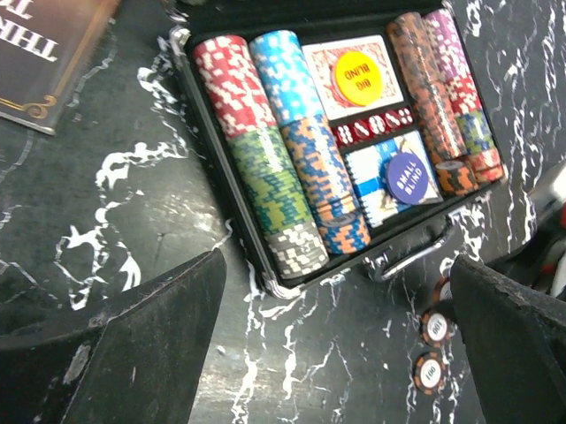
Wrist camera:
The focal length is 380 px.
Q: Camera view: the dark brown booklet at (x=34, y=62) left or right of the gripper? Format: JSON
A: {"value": "left"}
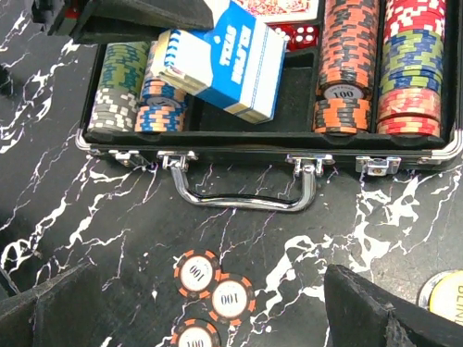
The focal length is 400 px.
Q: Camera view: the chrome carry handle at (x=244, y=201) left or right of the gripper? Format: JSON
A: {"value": "right"}
